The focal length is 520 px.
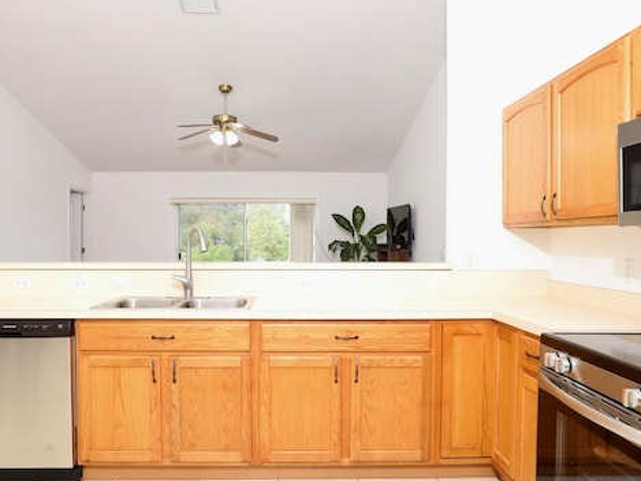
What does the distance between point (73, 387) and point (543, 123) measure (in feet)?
8.36

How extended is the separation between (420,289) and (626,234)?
3.44ft

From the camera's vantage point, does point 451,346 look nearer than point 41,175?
Yes

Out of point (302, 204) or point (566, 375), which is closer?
point (566, 375)

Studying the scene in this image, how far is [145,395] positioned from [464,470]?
1584mm

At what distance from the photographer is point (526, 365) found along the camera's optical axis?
86.9 inches

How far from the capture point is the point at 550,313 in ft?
7.80

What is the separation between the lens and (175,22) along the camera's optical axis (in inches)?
178

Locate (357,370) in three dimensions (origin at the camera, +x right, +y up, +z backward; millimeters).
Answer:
(173, -617, -2466)

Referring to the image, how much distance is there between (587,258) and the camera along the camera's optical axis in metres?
2.75

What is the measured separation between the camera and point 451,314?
2495 mm

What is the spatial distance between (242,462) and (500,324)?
1.38 meters

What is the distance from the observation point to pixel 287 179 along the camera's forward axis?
7.92 metres

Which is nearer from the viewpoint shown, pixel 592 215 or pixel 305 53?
pixel 592 215

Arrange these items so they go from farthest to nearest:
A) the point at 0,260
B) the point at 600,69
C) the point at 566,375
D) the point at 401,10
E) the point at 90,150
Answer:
the point at 90,150
the point at 0,260
the point at 401,10
the point at 600,69
the point at 566,375

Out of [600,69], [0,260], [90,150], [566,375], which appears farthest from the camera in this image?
[90,150]

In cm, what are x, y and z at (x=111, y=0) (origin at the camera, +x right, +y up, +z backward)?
(-169, 193, -422)

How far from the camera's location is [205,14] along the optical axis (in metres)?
4.42

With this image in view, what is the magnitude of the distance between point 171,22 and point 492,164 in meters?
3.07

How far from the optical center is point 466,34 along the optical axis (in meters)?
3.12

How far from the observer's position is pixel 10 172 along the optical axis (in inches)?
216

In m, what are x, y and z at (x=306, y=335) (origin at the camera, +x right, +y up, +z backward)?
(-0.07, -0.45, -2.46)

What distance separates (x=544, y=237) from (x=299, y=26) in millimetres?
2853
